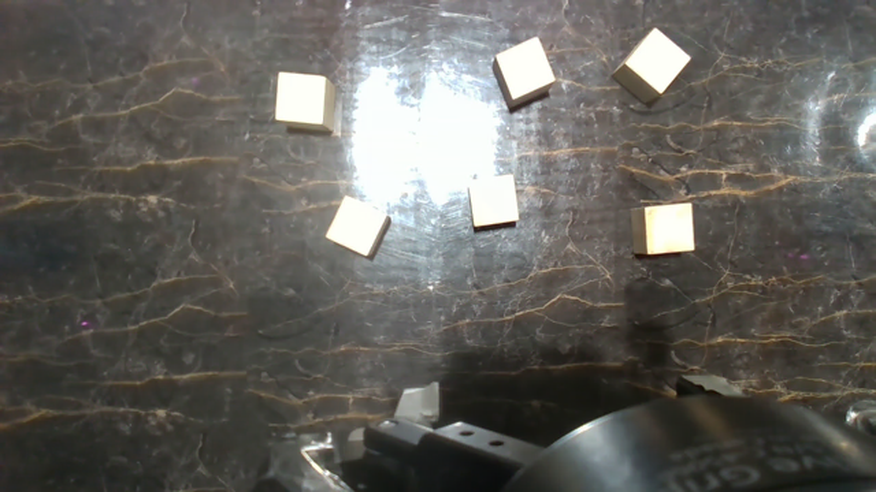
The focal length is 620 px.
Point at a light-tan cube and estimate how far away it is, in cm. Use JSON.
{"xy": [305, 90], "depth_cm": 39.3}
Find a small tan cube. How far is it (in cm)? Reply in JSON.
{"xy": [664, 220], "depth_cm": 39.4}
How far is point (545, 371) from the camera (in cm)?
42.6
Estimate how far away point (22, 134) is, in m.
0.422
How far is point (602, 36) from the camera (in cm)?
42.0
